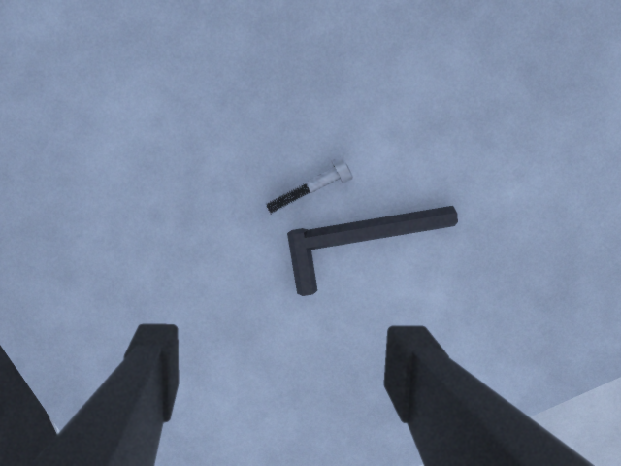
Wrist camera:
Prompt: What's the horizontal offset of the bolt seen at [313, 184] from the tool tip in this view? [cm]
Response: right by 2.0 cm

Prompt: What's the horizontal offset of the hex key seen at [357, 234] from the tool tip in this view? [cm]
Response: right by 4.0 cm

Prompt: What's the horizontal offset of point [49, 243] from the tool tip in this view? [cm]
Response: left by 10.1 cm

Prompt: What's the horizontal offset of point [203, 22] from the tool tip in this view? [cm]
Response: left by 2.7 cm

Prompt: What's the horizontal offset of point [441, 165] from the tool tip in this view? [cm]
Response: right by 7.8 cm

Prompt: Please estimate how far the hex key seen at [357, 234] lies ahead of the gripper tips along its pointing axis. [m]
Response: 0.114 m

